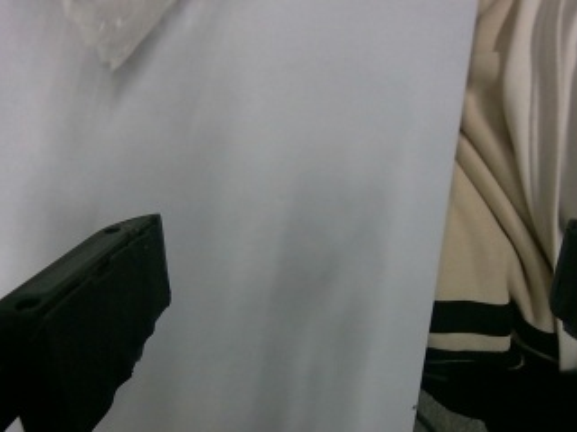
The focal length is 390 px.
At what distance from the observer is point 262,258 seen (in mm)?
167

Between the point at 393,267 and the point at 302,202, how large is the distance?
0.05 metres

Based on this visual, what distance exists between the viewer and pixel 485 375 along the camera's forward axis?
296mm

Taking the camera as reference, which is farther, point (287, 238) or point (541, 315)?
point (541, 315)

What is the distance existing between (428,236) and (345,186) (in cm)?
4.4

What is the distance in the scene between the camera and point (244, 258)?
0.547 feet

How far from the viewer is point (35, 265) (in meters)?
0.16

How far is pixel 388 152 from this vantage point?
0.566ft

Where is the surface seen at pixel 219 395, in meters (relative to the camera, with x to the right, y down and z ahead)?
(-0.028, 0.074, 0.163)

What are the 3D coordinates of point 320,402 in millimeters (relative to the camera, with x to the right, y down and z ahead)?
(14, 79, 165)

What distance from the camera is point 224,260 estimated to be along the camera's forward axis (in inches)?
6.55

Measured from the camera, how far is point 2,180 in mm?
164

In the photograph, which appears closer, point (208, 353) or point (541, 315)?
point (208, 353)

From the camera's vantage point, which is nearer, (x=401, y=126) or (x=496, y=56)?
(x=401, y=126)

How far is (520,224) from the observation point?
0.22 metres

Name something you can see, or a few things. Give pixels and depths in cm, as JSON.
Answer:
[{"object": "white table sheet", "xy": [285, 206], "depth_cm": 16.9}]

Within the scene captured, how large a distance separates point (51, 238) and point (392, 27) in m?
0.17

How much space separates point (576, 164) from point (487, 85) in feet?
0.23
